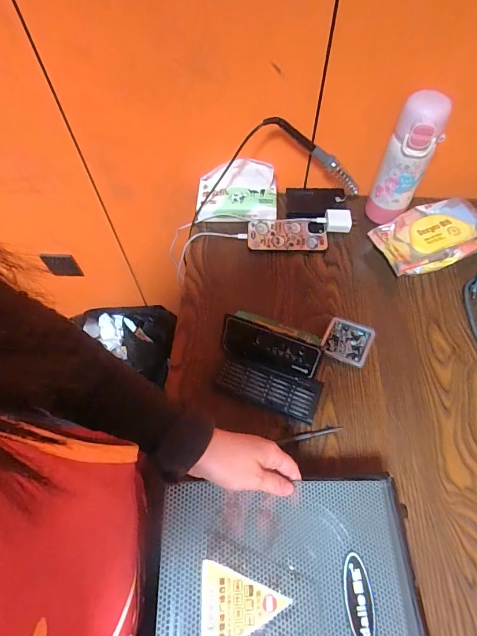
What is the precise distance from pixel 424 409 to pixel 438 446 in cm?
4.8

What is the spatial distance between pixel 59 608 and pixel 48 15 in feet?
2.488

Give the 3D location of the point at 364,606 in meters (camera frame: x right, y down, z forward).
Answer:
(0.111, 0.255, 0.322)

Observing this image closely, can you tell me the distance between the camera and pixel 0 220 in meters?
0.964

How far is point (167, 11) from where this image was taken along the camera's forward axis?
393 mm

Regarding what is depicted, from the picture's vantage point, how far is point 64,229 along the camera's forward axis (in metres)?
1.004

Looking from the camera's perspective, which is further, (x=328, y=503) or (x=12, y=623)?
(x=328, y=503)

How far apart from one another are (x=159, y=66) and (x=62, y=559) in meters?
0.609

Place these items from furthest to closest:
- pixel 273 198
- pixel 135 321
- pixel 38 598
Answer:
pixel 135 321 > pixel 273 198 > pixel 38 598

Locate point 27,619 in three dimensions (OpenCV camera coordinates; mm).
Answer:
(-104, 149, 180)

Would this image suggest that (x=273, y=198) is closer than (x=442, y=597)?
No

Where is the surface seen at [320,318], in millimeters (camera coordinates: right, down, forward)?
(131, 1, 581)

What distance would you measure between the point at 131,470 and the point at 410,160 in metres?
0.523

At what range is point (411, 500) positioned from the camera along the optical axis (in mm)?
454

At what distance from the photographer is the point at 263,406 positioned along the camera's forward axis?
50.6 cm

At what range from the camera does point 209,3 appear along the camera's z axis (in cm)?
34.5

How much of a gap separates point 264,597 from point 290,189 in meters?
0.600

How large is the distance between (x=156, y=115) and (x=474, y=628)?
0.862 meters

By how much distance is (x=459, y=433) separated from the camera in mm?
484

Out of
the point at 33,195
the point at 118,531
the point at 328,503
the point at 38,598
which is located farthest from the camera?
the point at 33,195

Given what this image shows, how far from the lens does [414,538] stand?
0.437 metres

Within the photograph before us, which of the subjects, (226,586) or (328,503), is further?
(328,503)

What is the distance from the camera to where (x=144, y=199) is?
91.8 cm
